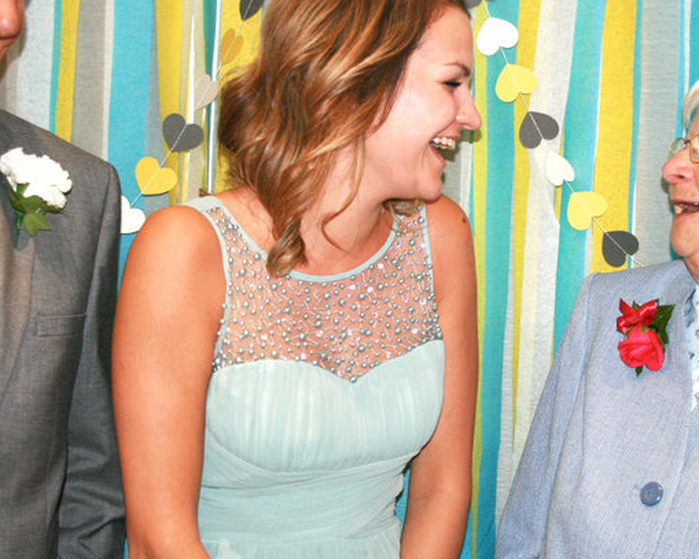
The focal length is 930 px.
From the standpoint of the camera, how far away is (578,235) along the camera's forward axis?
7.44 feet

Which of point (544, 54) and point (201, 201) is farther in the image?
point (544, 54)

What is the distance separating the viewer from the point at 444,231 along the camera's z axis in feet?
6.76

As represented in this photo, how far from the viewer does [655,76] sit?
2.20 m

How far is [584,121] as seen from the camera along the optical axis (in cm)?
222

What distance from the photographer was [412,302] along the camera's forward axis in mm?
1974

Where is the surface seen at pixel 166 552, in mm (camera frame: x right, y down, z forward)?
(-334, 500, 1733)

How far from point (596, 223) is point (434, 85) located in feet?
2.16

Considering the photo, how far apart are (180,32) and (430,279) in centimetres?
88

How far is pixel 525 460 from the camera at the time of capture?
80.9 inches

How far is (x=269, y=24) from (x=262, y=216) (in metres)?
0.40

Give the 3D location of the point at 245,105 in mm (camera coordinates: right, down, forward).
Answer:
(-218, -365, 1935)

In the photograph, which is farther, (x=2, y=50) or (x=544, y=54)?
(x=544, y=54)

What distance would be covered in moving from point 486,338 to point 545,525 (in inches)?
20.0

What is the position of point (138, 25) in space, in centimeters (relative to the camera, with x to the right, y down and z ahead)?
(-52, -63, 227)

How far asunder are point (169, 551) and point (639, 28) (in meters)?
1.58

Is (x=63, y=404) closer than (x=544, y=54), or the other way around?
(x=63, y=404)

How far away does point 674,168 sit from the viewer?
6.13 ft

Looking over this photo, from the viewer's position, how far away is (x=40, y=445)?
1744 mm

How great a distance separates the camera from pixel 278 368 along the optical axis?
5.89ft

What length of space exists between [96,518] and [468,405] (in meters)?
0.82
